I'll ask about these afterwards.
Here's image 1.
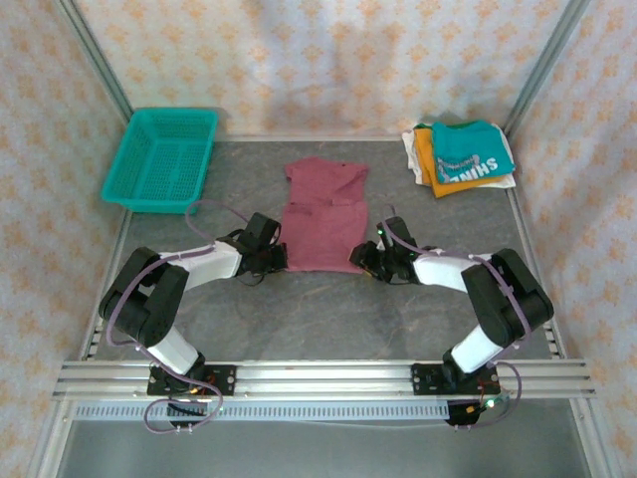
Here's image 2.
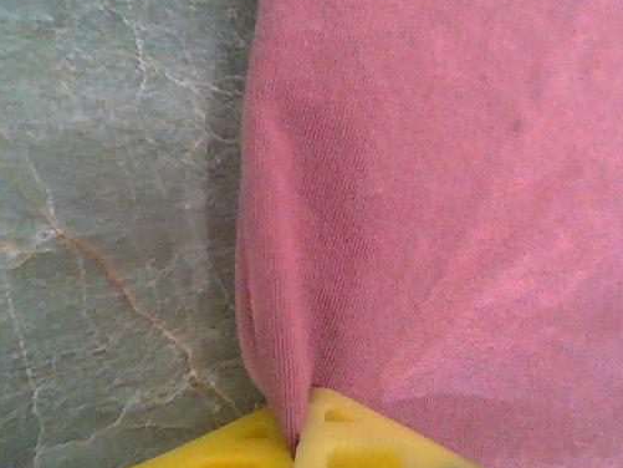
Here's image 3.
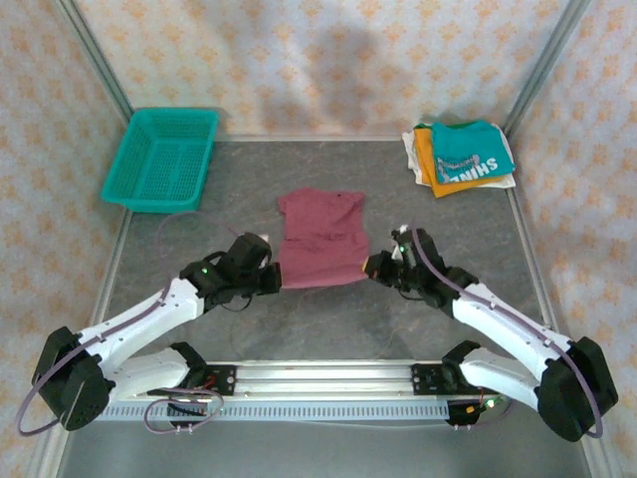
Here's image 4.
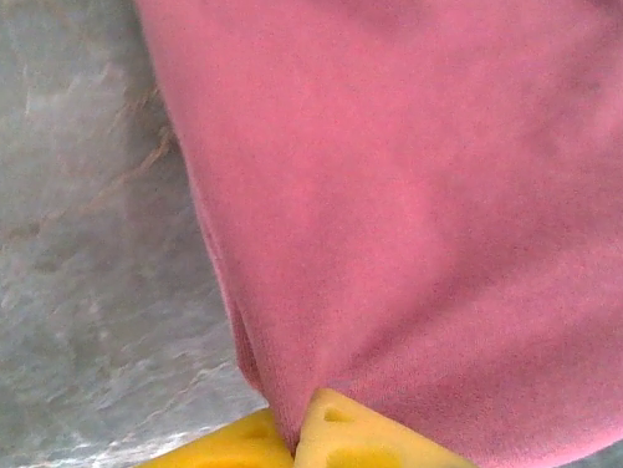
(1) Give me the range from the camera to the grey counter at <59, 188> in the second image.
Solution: 0.079 metres.
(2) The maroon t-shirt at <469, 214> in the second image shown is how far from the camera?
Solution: 0.103 metres.
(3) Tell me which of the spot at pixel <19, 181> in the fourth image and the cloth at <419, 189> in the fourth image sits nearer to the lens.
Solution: The spot at pixel <19, 181> in the fourth image.
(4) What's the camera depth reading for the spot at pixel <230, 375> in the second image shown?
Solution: 0.094 metres.
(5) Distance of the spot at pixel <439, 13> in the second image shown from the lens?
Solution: 0.099 metres.
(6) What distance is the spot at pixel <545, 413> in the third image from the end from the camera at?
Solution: 0.114 metres.
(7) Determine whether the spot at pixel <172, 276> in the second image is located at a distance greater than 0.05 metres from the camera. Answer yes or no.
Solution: Yes.
